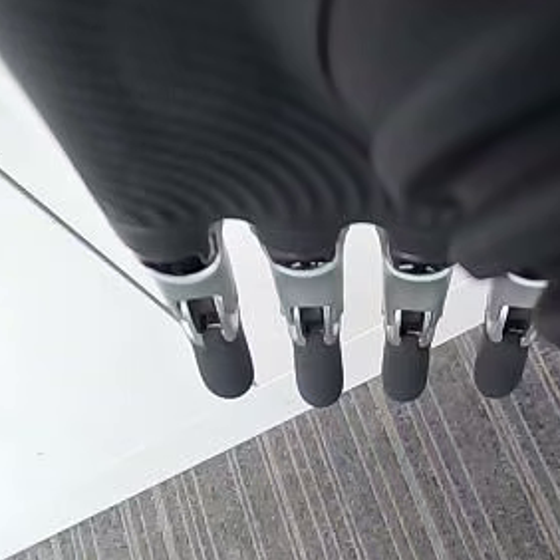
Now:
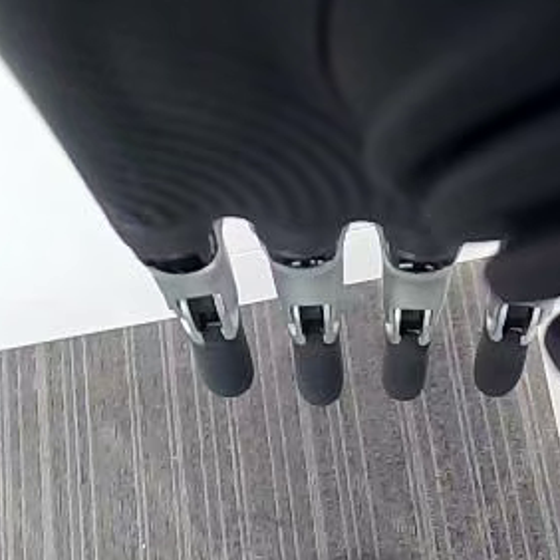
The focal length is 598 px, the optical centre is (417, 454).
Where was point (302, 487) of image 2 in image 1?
out of view
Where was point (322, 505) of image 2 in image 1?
out of view
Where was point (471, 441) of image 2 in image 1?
out of view
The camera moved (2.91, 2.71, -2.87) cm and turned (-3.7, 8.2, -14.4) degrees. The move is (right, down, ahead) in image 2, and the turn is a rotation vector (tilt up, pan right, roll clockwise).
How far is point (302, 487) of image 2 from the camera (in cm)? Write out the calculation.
Match in image 1: out of view, so can't triangulate
Estimated depth ≈ 63.9 cm
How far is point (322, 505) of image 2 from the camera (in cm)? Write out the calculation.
Match in image 1: out of view, so can't triangulate
Estimated depth ≈ 63.3 cm
